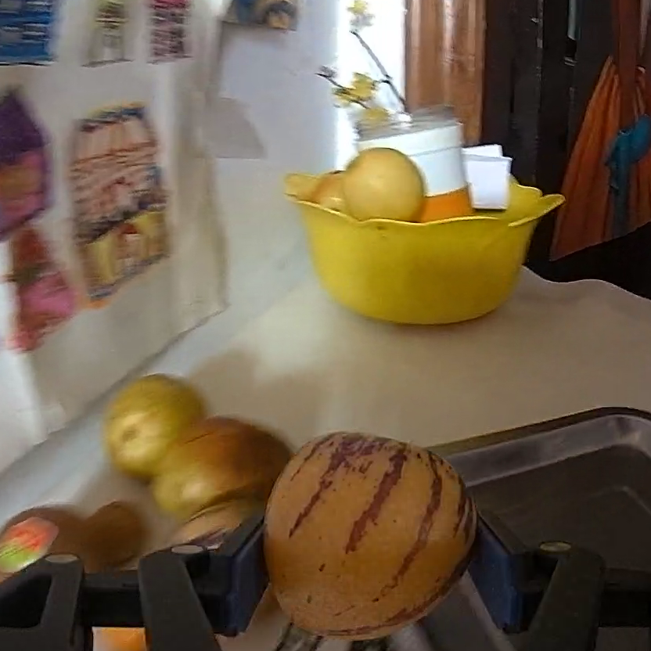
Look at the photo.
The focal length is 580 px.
Question: Would denying that the tan striped melon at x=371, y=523 is to the left of the small brown round fruit at x=223, y=459 be a mistake?
Answer: No.

Question: If the picture were gradually cropped from its left side, which of the tan striped melon or the small brown round fruit at x=223, y=459 would survive longer?
Answer: The tan striped melon.

